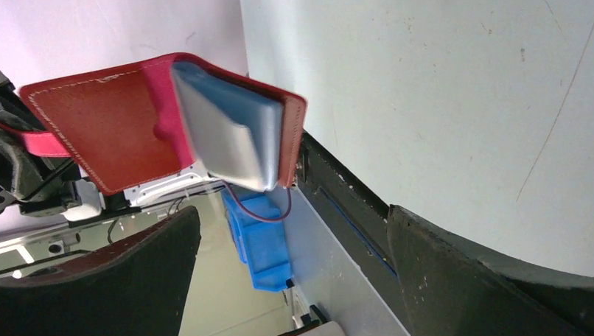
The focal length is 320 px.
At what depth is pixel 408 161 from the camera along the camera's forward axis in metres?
0.306

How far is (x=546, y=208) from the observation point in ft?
0.638

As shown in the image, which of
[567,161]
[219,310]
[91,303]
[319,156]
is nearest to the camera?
[91,303]

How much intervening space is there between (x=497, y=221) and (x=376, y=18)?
0.670 feet

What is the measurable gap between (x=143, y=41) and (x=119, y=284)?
30.20 inches

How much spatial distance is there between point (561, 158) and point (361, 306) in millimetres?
384

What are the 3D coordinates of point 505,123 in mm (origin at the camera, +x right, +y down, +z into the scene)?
(135, -29, 205)

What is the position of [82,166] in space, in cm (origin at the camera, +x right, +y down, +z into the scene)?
(-13.9, -0.1, 20.3)

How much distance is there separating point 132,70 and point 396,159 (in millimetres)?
247

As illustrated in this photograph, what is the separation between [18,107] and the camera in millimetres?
269

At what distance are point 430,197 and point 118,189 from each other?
0.259m

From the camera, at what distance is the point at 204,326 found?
1.581 metres

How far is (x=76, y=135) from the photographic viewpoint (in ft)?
0.617

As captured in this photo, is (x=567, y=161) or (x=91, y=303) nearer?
(x=91, y=303)

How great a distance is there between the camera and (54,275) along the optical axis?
65mm

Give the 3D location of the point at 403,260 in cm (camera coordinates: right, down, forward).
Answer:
(4.2, 3.7, 12.5)

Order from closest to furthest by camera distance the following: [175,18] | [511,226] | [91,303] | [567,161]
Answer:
[91,303], [567,161], [511,226], [175,18]

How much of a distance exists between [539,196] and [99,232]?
98.7 centimetres

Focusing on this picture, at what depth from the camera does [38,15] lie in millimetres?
614

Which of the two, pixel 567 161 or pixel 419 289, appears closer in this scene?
pixel 419 289

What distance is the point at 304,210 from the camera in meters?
0.635

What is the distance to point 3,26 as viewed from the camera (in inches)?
23.71

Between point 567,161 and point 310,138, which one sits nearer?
point 567,161
